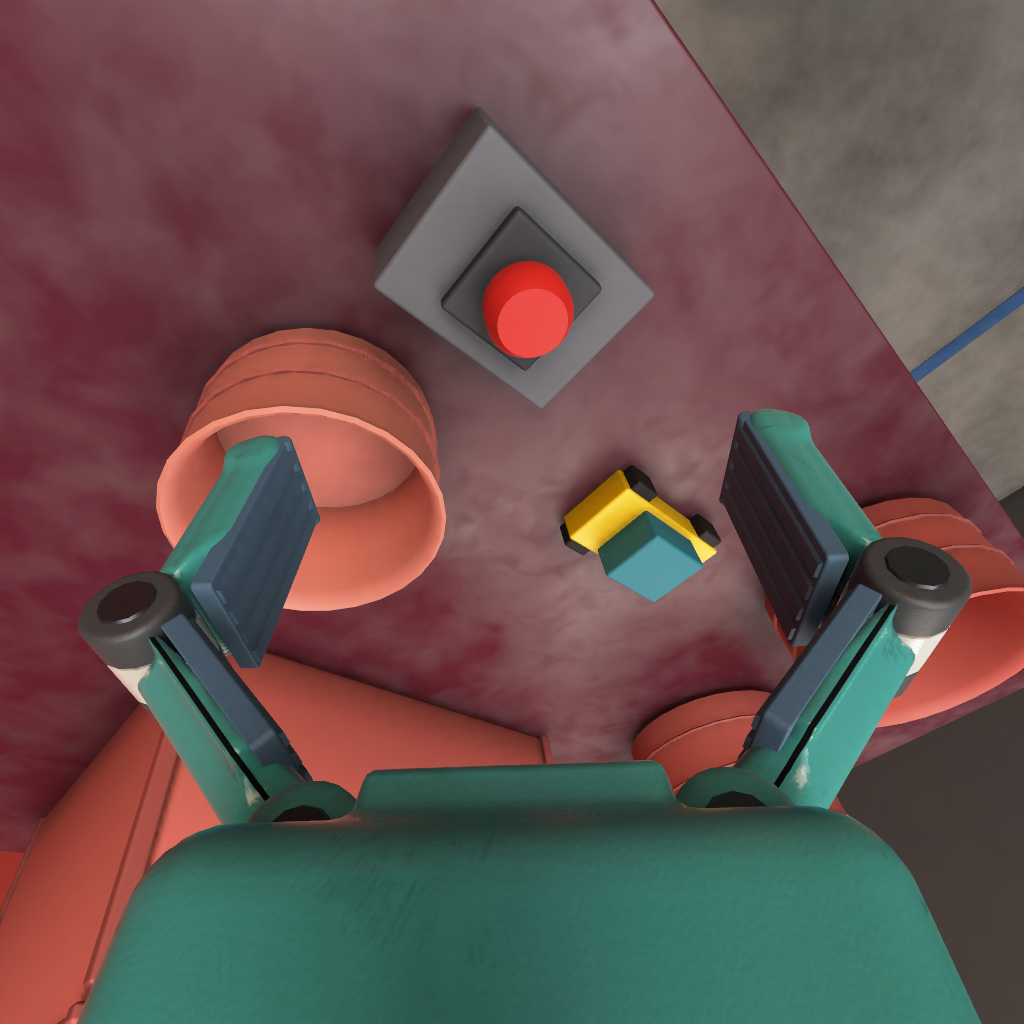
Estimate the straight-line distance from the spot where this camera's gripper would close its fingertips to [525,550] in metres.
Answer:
0.296

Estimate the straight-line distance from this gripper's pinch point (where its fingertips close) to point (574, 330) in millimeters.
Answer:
156

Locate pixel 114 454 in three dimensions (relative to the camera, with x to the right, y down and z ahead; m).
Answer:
(-0.222, -0.032, 0.329)

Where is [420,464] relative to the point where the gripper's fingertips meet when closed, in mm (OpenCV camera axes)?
(-41, -10, 122)

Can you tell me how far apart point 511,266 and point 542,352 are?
3.5 centimetres

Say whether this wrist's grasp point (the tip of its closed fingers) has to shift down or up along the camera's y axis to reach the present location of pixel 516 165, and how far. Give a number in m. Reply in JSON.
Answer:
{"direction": "up", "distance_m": 0.120}

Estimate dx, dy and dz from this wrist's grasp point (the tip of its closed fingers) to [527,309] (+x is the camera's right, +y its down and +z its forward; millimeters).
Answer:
(5, -67, 91)

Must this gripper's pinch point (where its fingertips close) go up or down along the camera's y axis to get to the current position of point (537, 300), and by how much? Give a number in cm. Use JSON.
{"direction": "up", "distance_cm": 7.0}

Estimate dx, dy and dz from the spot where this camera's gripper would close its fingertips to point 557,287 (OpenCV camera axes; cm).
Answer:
(1.7, -7.5, 9.0)

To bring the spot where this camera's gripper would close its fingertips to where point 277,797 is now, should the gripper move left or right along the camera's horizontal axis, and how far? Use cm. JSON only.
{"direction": "left", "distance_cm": 2.8}

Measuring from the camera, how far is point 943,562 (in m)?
0.089

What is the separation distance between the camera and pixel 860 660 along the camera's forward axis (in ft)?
0.260

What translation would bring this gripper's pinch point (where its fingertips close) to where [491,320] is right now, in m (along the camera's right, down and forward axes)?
(-0.009, -0.064, 0.095)

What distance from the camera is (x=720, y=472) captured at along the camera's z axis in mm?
405

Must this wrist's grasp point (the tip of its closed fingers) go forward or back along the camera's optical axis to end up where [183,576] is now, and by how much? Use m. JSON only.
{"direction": "back", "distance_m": 0.036}

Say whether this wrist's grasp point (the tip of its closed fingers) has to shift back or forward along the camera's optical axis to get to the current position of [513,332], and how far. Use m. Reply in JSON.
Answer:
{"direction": "forward", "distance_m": 0.096}

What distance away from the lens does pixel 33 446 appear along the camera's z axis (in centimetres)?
31.9

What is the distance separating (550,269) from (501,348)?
36 millimetres

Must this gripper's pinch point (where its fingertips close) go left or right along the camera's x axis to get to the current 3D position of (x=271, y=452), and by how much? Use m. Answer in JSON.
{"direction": "left", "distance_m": 0.051}

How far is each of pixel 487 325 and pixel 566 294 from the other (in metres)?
0.033
